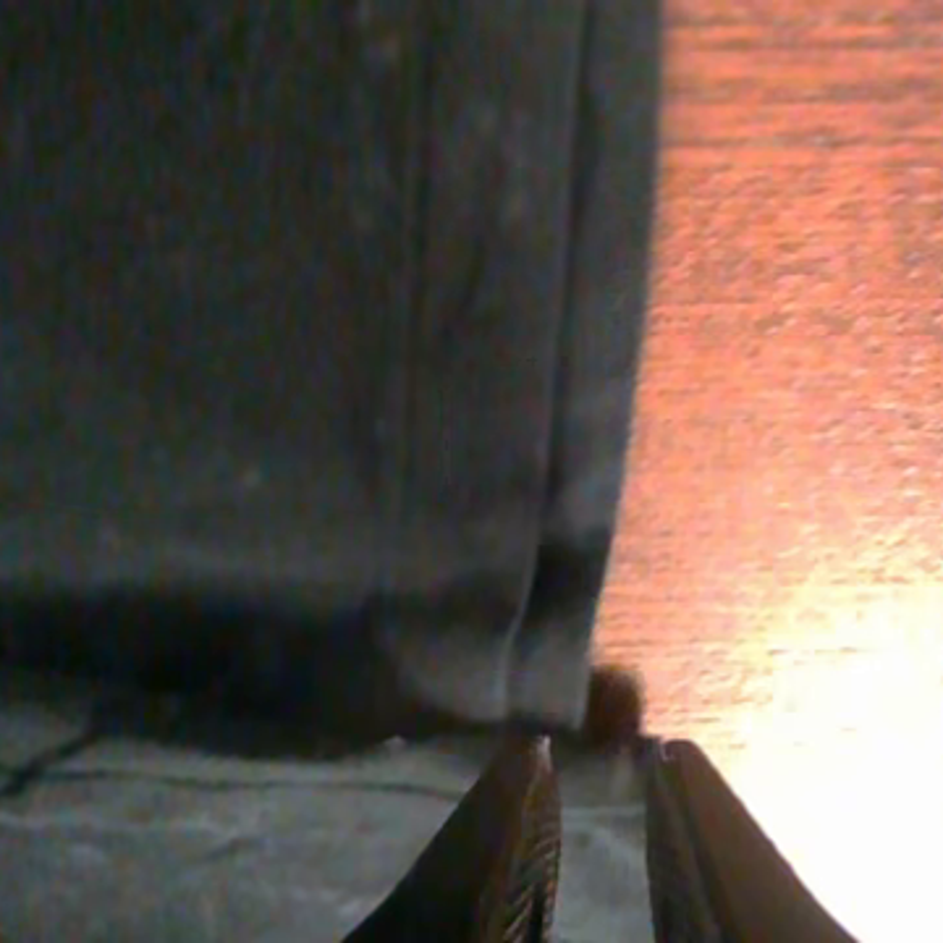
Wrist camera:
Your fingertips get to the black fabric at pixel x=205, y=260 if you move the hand 5.6 centimeters to the left, 4.8 centimeters up and 5.1 centimeters forward.
